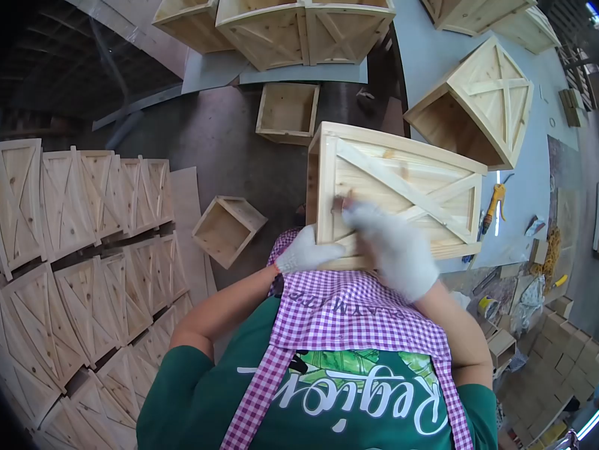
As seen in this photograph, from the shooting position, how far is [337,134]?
0.332 meters

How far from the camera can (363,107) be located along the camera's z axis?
115.4 cm

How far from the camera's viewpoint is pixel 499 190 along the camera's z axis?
1.781 feet

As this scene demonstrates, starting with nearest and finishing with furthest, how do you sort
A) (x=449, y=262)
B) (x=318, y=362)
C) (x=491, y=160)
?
(x=318, y=362) → (x=491, y=160) → (x=449, y=262)

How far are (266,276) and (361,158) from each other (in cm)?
24.3

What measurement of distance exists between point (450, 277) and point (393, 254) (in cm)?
54.3

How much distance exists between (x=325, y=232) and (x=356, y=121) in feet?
3.570

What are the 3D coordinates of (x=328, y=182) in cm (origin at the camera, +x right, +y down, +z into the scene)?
(4.3, -6.4, 34.2)

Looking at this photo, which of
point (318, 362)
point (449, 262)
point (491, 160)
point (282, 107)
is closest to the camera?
point (318, 362)

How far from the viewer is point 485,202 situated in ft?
1.848

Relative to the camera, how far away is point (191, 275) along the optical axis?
1.264 meters

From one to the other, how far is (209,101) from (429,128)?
4.213 ft

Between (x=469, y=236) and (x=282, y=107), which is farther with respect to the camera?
(x=282, y=107)

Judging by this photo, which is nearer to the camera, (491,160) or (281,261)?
(281,261)

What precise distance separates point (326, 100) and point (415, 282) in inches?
48.35

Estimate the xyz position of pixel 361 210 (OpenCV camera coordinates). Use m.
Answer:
(0.093, -0.022, 0.335)

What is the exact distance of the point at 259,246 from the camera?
1.422m

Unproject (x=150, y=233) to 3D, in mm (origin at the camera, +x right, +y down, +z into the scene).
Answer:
(-790, 37, 1030)

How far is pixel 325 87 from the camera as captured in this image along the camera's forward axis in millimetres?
1183

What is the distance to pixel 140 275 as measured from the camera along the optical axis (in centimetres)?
88.3

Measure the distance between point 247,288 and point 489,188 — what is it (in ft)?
2.529

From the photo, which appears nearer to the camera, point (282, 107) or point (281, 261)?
point (281, 261)

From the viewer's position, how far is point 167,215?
117.6cm
